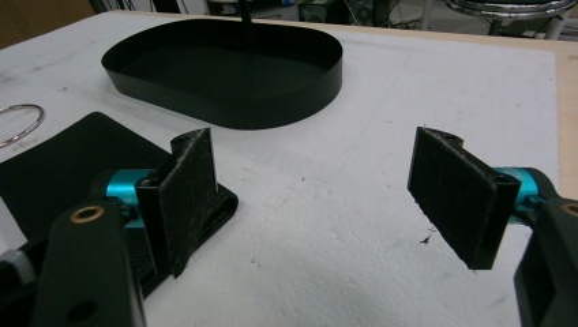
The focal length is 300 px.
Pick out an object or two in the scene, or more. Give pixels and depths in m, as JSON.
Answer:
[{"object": "black case", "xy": [62, 169], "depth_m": 0.214}]

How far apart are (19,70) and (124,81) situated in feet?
0.885

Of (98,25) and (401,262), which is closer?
(401,262)

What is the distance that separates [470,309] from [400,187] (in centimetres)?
7.6

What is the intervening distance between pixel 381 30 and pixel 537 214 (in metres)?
0.382

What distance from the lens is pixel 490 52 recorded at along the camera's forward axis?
0.994 ft

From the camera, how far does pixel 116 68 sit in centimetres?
36.7

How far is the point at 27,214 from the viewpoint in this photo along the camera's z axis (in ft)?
0.604

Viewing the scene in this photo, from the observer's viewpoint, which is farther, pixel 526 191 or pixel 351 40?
pixel 351 40

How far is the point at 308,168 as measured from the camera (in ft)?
0.688

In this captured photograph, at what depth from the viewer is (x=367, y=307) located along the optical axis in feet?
0.448

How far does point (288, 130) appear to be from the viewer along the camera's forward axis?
0.804ft

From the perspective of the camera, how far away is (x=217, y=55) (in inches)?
15.06

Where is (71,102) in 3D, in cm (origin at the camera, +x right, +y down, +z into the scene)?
(-24.7, -6.9, 33.5)

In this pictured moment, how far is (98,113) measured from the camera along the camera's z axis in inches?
10.51

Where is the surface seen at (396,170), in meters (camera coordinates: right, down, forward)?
(0.071, 0.005, 0.197)

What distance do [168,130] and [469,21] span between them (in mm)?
2261

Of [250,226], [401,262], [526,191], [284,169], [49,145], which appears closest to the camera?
[526,191]
